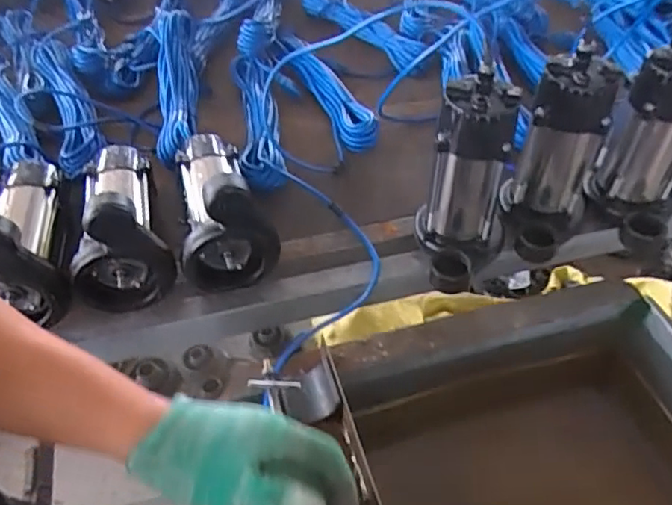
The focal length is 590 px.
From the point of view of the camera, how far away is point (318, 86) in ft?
3.26

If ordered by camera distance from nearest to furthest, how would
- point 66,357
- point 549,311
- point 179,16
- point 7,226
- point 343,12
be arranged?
point 66,357
point 7,226
point 549,311
point 179,16
point 343,12

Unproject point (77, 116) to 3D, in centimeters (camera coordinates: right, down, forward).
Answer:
(-41.0, -21.5, 93.2)

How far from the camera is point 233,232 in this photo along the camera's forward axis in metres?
0.71

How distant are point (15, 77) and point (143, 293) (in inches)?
21.63

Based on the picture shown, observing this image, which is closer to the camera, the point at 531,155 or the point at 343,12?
the point at 531,155

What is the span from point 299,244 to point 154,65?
18.36 inches

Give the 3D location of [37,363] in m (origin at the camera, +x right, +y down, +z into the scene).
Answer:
(-0.191, 0.071, 0.377)

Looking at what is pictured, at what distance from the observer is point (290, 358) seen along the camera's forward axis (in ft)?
2.26

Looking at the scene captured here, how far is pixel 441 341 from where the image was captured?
2.324 ft

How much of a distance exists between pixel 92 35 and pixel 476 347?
89.2cm

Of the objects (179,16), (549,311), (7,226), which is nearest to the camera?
(7,226)

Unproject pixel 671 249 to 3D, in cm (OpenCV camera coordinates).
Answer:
(94.5, -0.9, 165.6)

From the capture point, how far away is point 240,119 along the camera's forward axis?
106.1cm

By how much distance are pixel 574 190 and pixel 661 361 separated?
9.41 inches

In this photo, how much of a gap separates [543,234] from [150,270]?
1.633 feet

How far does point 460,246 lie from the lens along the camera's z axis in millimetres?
776

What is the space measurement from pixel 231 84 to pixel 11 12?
1.637 ft

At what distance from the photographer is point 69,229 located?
32.66 inches

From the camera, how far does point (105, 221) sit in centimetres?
65.9

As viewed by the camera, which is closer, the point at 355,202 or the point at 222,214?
the point at 222,214

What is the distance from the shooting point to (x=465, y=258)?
74.8 cm

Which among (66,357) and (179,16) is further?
(179,16)
